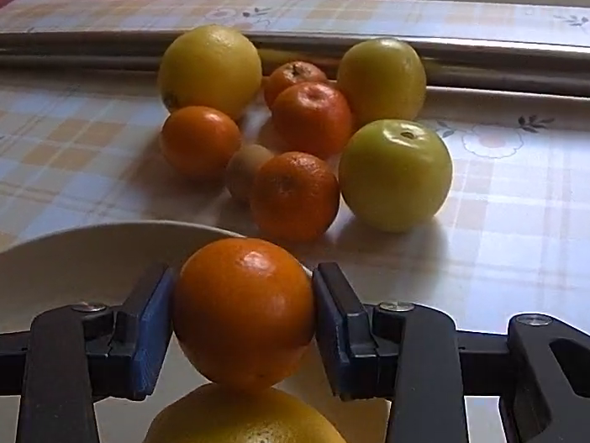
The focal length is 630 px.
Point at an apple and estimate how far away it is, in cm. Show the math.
Pixel: (396, 172)
Opposite edges: (339, 175), (452, 175)
Span in pixels = 452 - 339 = 113 px
True span ≈ 4.6 cm
Distance = focal length · true span / span in pixels = 630 · 4.6 / 113 = 25.6 cm
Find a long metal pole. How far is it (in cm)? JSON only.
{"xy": [456, 62], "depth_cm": 32.7}
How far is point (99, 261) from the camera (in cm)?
24.6
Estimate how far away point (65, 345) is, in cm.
8.7
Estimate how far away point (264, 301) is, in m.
0.116
